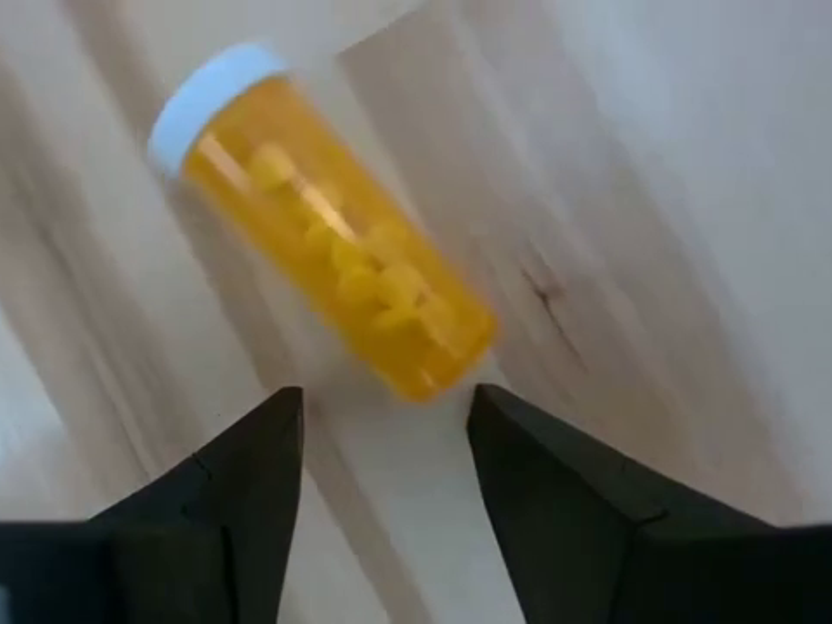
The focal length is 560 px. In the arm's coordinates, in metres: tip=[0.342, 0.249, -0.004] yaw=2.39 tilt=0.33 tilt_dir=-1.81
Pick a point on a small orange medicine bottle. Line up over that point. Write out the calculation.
Small orange medicine bottle: pixel (368, 292)
Where the gripper would land: (392, 408)
Gap right in the picture ≈ -0.003 m
Gap up in the picture ≈ 0.023 m
Picture right, in the arm's axes = (cos(yaw), sin(yaw)) = (cos(2.39), sin(2.39)) = (-0.731, 0.683)
Picture up, in the arm's axes = (-sin(yaw), cos(yaw)) = (-0.683, -0.731)
Move = gap right × picture right + gap up × picture up = -0.003 × (-0.731, 0.683) + 0.023 × (-0.683, -0.731) = (-0.014, -0.019) m
Goal = tip + move = (0.342, 0.249) + (-0.014, -0.019) = (0.328, 0.230) m
Distance to move = √((-0.014)² + (-0.019)²) = 0.024 m
Lined up before the move (within 0.02 m)? 0.024 ≥ 0.02, so no
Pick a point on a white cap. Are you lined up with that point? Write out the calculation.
White cap: pixel (248, 63)
Where the gripper would land: (392, 408)
Gap right in the picture ≈ -0.026 m
Gap up in the picture ≈ 0.065 m
Picture right, in the arm's axes = (cos(yaw), sin(yaw)) = (cos(2.39), sin(2.39)) = (-0.731, 0.683)
Picture up, in the arm's axes = (-sin(yaw), cos(yaw)) = (-0.683, -0.731)
Move = gap right × picture right + gap up × picture up = -0.026 × (-0.731, 0.683) + 0.065 × (-0.683, -0.731) = (-0.025, -0.065) m
Goal = tip + move = (0.342, 0.249) + (-0.025, -0.065) = (0.317, 0.184) m
Distance to move = √((-0.025)² + (-0.065)²) = 0.070 m
Lined up (within 0.02 m)? 0.070 ≥ 0.02, so no
